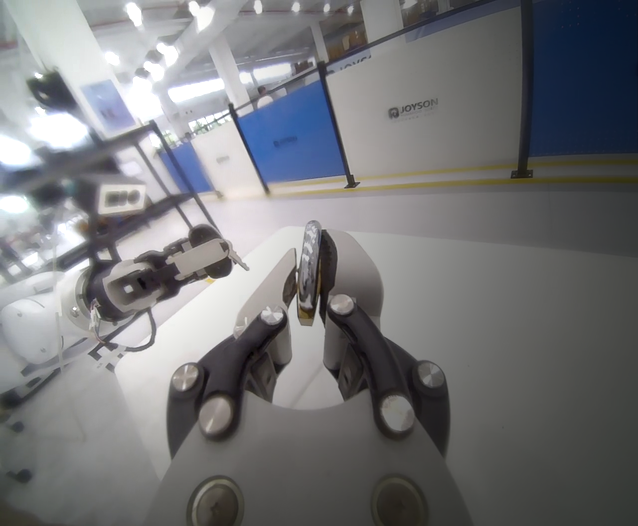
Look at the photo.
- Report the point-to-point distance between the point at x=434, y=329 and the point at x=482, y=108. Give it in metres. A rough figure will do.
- ~2.0 metres.
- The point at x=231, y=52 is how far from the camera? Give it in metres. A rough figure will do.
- ~4.5 metres.
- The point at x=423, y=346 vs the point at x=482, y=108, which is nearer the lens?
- The point at x=423, y=346.
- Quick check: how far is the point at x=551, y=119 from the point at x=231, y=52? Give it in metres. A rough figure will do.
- ~5.4 metres.
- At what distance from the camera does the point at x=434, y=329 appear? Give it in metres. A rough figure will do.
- ~0.3 metres.
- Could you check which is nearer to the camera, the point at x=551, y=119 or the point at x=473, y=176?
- The point at x=551, y=119.
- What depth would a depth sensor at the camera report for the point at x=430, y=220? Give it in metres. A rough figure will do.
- ~1.6 metres.
